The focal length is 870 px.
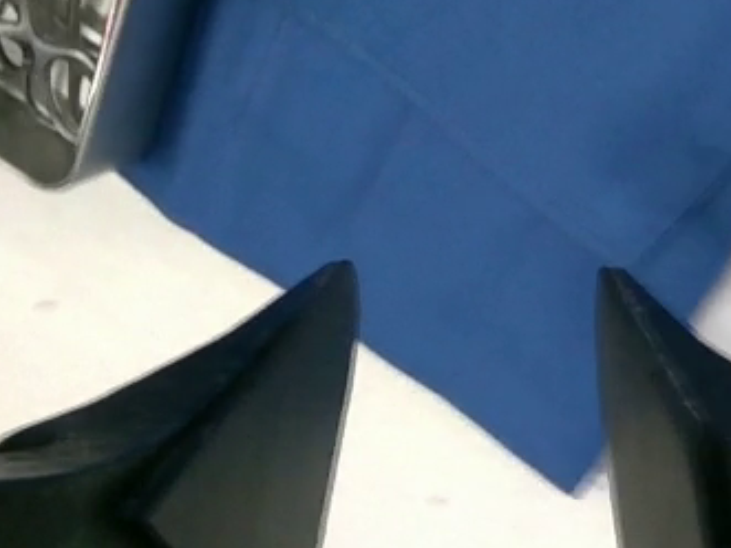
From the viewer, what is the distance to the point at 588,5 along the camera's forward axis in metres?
0.191

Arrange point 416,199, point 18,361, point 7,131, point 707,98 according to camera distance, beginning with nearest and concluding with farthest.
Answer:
point 707,98
point 416,199
point 7,131
point 18,361

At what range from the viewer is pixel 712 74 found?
0.602 ft

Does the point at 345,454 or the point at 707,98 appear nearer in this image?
the point at 707,98

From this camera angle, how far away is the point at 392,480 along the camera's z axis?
27.0 centimetres

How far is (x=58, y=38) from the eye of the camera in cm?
24.8

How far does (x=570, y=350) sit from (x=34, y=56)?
17.0 centimetres

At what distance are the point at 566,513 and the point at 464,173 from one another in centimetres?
10.1

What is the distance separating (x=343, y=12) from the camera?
21.9 centimetres

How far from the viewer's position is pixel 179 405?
0.092 metres

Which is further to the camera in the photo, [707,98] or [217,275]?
[217,275]

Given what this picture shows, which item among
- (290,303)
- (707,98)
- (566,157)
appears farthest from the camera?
(566,157)

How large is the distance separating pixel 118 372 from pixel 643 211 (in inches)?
7.32

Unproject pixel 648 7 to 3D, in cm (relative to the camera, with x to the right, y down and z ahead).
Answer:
(6.3, -6.0, 18.5)

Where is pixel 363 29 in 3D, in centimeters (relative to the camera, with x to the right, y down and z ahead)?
(-0.1, -6.2, 21.9)

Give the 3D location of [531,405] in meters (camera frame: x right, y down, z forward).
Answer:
(0.045, 0.035, 0.236)

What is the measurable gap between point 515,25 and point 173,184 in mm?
116

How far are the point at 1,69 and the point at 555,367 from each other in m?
0.178

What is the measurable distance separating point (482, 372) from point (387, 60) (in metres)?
0.087

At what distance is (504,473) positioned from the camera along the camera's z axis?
0.251 metres

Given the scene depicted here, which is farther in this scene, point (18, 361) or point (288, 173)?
point (18, 361)

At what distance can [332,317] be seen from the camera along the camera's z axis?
0.134m

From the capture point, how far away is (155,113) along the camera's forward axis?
25.2cm
